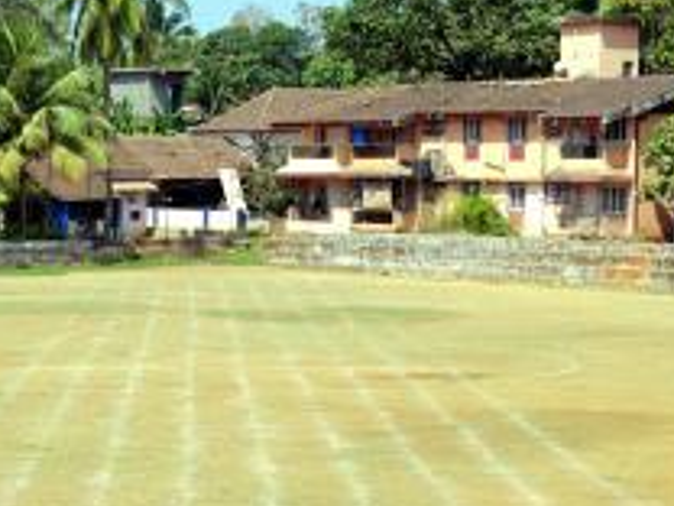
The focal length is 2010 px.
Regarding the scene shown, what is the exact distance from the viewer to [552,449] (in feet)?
77.3

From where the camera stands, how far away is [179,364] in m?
34.7

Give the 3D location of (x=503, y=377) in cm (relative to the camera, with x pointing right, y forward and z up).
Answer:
(270, 3262, -203)

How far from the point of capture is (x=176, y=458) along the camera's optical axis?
22483 mm

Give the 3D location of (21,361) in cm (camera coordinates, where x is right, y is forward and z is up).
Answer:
(-552, 3497, -190)

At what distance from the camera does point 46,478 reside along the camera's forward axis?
20773mm

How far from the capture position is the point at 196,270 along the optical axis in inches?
2997

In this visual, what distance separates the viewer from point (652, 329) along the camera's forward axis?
44616mm

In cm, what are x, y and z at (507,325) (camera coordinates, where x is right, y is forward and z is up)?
(383, 4541, -165)

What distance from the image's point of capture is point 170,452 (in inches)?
907

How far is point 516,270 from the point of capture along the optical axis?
218 feet

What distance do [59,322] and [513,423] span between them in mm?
21387

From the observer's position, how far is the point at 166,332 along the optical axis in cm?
4279

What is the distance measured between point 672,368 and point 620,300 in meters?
22.2
